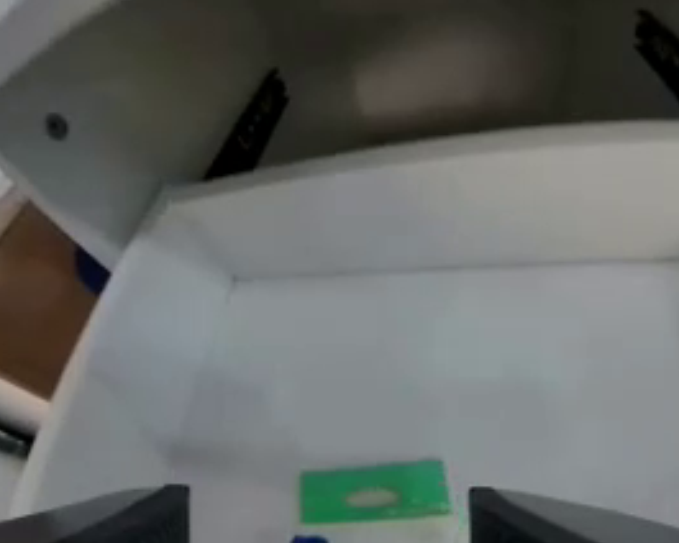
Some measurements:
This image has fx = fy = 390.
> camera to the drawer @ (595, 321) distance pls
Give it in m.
0.174
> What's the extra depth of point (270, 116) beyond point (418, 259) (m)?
0.166
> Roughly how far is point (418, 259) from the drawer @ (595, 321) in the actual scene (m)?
0.099
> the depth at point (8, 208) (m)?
0.245
